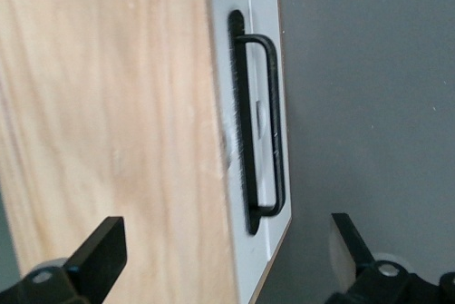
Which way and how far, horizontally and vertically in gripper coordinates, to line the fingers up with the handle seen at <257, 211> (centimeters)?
The gripper should go 1.6 cm right and 5.2 cm down.
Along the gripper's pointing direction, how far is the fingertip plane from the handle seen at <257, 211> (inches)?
Around 6.3 in forward.
